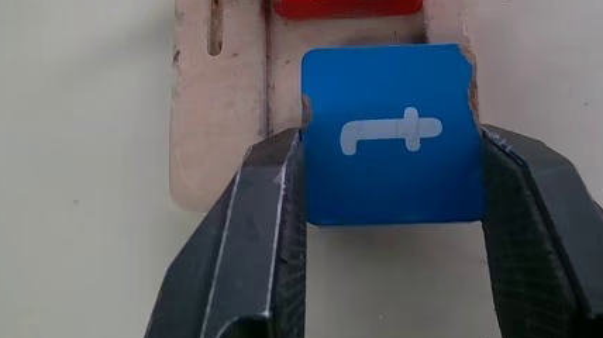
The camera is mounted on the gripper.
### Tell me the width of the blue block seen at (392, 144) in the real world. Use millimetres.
Approximately 29 millimetres.

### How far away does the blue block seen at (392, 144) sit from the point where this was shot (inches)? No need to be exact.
Somewhere near 4 inches.

